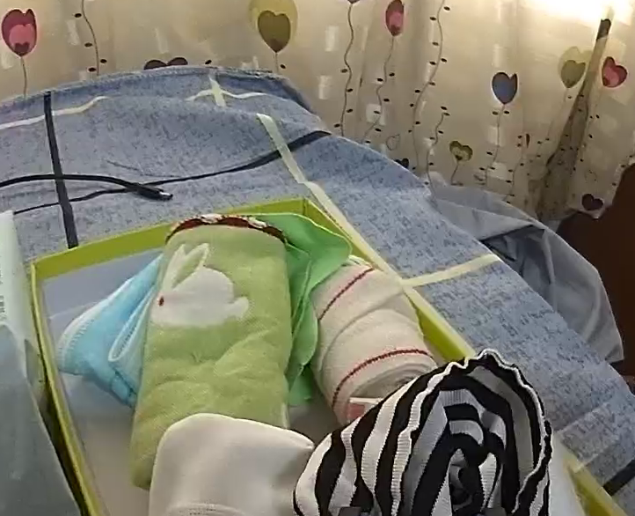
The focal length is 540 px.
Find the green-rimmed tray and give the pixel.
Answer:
[606, 501]

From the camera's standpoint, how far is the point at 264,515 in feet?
0.42

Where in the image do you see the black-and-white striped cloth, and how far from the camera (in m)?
(451, 448), 0.124 m

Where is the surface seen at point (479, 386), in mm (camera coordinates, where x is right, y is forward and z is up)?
(42, 132, -32)

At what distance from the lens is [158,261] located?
9.53 inches

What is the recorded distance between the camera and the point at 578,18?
68.7cm

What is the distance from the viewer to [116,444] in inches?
7.68

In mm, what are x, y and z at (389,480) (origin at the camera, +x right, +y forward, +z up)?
(16, 120, -52)

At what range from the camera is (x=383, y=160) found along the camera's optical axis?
402mm

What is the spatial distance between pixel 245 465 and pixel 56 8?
53.5 centimetres

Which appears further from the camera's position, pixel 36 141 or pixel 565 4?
pixel 565 4

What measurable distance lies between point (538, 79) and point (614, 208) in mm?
322

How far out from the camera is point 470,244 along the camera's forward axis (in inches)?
13.45

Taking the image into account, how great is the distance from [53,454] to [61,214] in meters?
0.21

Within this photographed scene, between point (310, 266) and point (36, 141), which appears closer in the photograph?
point (310, 266)

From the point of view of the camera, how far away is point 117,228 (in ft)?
1.03

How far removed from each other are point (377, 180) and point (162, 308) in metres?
0.23

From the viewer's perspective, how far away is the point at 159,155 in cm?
40.3
